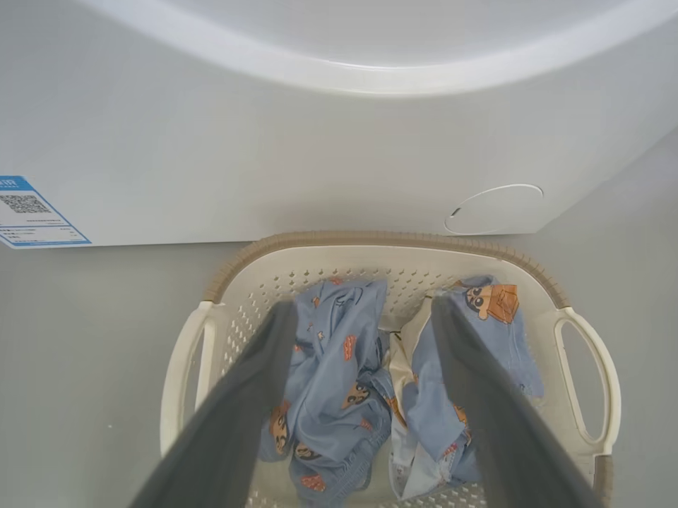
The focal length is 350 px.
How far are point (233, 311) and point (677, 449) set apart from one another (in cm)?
54.9

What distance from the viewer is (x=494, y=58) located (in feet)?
0.733

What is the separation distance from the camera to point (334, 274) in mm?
324

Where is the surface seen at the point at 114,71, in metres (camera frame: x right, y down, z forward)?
(-0.124, -0.101, 0.195)

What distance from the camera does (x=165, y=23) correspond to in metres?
0.186

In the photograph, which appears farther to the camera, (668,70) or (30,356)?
(30,356)

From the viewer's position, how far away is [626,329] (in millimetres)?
437

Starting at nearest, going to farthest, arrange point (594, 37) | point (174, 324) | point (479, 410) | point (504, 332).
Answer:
point (479, 410), point (594, 37), point (504, 332), point (174, 324)

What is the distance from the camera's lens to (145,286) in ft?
1.300

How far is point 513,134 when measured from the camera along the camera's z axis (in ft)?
0.898

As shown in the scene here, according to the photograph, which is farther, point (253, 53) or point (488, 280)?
point (488, 280)

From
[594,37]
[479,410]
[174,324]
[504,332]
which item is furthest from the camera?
[174,324]

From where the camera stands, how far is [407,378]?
0.305 m

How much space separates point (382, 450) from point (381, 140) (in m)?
0.281

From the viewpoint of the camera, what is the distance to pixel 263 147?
0.264 metres

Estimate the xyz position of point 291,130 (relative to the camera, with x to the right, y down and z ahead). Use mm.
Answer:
(-34, -89, 250)

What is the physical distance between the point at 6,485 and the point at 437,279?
0.433 meters

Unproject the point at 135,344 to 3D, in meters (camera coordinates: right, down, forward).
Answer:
(-0.208, 0.093, 0.373)

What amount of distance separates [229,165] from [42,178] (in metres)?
0.135

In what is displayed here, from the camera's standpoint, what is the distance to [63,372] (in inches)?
14.02

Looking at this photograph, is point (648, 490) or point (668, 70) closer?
point (668, 70)

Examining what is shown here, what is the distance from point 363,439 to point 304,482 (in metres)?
0.062
